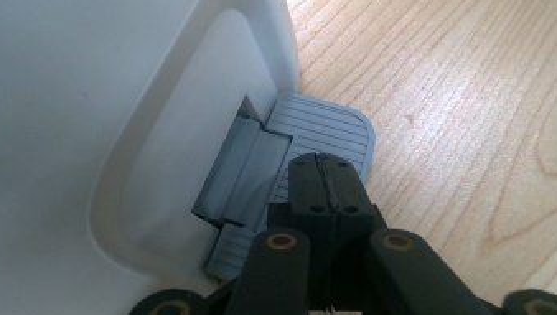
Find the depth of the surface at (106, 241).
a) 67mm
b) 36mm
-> a
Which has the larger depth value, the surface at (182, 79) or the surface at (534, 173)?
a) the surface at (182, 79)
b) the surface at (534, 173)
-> b
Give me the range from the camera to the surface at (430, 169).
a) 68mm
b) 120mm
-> b
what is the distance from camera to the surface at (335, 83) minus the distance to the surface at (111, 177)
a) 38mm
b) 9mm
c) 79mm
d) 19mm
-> c
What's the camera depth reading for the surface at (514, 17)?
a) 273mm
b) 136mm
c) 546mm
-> b
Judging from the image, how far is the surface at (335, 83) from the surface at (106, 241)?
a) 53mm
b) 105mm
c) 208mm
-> b
